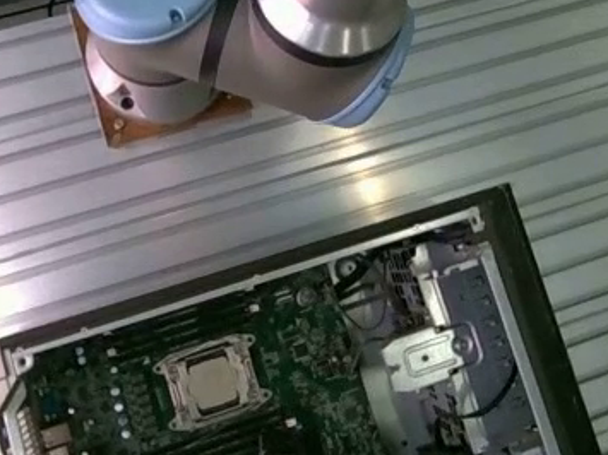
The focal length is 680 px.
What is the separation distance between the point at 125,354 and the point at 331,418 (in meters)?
0.212

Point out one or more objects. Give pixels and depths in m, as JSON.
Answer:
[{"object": "cpu cover", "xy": [175, 370], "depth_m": 0.662}]

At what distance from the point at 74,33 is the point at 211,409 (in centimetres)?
41.7

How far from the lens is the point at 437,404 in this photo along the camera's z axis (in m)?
0.693

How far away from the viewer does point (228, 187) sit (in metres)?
0.716

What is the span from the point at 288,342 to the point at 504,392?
21.0cm

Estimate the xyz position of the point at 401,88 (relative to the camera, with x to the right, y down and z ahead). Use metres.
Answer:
(0.109, -0.157, 0.755)

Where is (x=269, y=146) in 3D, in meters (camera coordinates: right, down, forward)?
(-0.037, -0.088, 0.725)

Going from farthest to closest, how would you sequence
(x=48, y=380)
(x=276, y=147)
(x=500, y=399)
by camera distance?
(x=276, y=147) → (x=48, y=380) → (x=500, y=399)

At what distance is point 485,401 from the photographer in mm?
627

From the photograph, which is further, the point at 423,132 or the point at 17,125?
the point at 423,132

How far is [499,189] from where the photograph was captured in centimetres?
57.5

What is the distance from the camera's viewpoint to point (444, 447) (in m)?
0.671

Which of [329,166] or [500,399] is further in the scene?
[329,166]

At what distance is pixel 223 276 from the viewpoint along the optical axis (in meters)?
0.535

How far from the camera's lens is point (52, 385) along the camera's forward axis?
0.648m

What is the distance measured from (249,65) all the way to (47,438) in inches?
15.25

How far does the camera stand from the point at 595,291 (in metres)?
0.773
